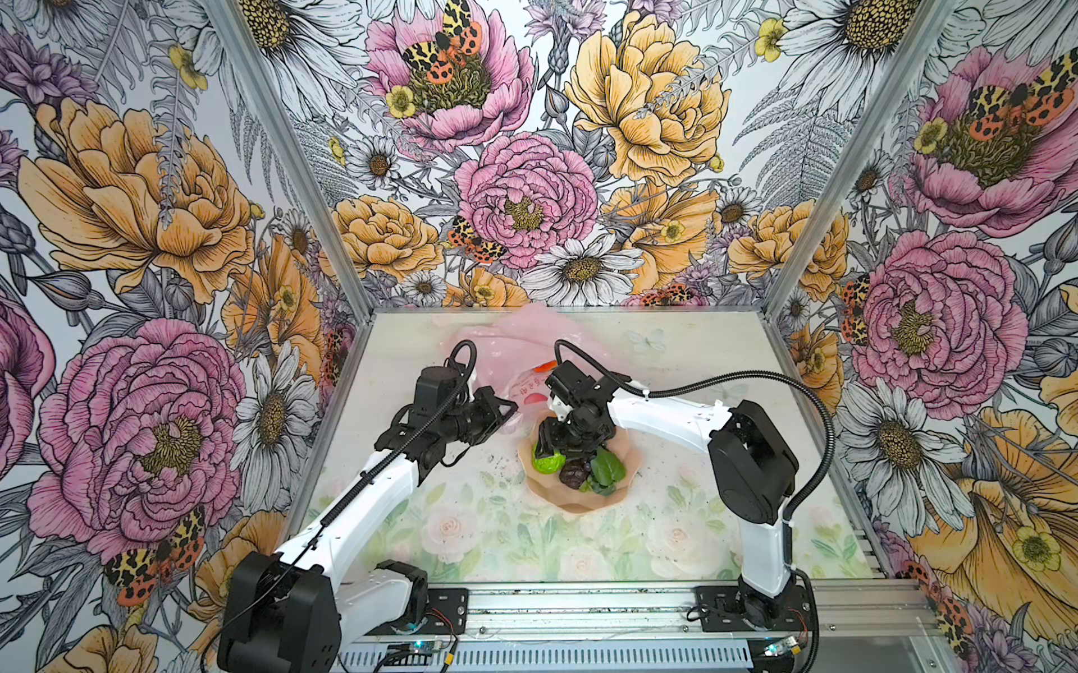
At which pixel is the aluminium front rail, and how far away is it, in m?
(583, 614), 0.762 m
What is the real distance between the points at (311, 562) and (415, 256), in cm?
87.2
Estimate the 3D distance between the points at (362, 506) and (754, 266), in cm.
112.5
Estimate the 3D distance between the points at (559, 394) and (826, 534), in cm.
60.5
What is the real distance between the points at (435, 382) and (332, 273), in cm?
67.8
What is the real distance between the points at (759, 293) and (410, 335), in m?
1.018
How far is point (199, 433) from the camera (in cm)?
68.6
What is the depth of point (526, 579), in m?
0.789
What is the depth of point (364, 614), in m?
0.540
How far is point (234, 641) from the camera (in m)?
0.411
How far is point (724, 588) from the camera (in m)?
0.771
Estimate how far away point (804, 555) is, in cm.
81.9
